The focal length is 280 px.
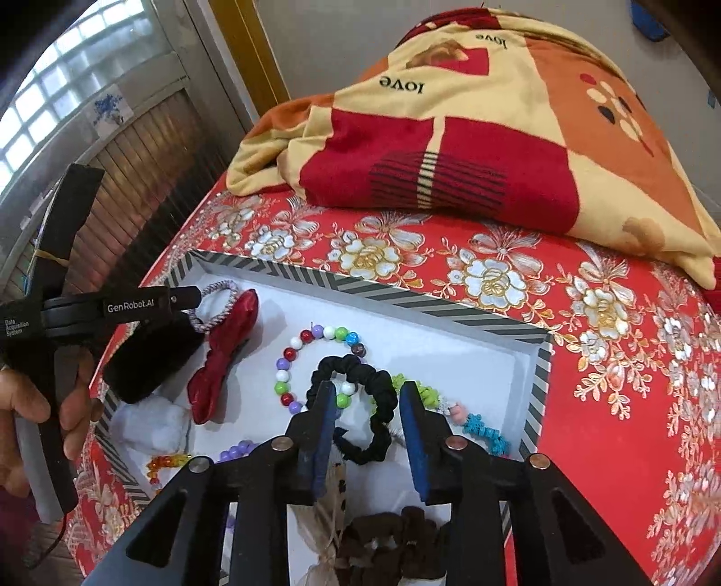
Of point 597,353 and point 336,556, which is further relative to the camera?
point 597,353

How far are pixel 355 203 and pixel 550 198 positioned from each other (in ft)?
0.61

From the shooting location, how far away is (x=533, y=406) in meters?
0.13

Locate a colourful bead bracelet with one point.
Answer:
(288, 356)

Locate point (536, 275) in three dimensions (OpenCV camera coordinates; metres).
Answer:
(0.144, -0.037, 0.197)

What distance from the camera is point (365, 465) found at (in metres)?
0.15

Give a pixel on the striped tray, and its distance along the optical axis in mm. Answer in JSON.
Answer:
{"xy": [538, 382], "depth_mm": 135}

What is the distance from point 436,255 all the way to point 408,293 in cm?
7.5

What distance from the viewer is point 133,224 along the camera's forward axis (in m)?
0.35

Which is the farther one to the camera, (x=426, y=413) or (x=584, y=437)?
(x=584, y=437)

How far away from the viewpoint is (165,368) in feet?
0.64

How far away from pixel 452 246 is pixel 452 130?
126mm

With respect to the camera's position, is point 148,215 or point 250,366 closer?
point 250,366

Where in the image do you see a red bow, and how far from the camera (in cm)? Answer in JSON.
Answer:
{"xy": [223, 361], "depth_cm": 19.1}

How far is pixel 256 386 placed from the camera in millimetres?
195

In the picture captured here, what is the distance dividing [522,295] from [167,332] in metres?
0.30

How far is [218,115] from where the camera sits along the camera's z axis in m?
0.42

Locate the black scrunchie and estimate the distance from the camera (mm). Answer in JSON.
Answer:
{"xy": [356, 396], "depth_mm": 178}

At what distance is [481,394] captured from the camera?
16.2 centimetres

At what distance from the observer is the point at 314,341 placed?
0.20 m

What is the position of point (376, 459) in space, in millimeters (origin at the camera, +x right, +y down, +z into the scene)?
(8, 81, 147)
